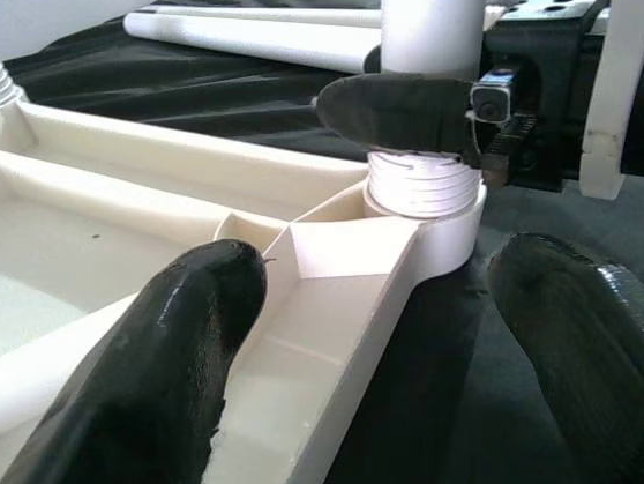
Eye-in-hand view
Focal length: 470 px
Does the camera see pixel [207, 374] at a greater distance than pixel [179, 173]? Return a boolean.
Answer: False
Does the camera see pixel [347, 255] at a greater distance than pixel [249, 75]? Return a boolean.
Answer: False
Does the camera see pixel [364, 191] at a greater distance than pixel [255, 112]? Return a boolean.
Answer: False
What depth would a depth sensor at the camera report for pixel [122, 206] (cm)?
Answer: From the lens, pixel [122, 206] is about 24.1 cm away.
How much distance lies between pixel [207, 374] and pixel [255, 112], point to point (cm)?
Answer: The distance from pixel [207, 374] to pixel [255, 112] is 30.0 cm.
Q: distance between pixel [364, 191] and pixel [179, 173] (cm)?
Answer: As the crow flies, pixel [364, 191] to pixel [179, 173] is 13.7 cm.
